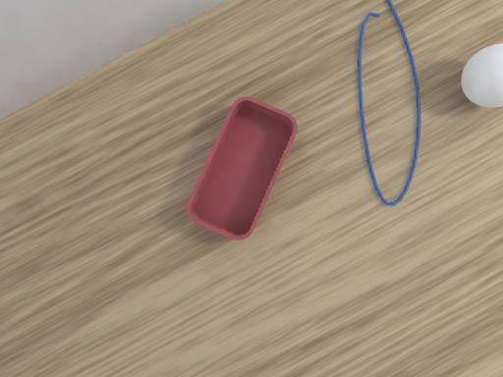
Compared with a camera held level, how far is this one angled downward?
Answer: 87°
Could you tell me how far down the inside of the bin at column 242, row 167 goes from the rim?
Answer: 0.019 m
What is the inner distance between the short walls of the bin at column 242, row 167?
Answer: 0.109 m
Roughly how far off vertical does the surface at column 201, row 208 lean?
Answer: 90°
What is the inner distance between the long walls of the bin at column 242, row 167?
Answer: 0.053 m
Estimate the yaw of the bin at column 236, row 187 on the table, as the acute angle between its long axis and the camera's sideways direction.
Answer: 66°
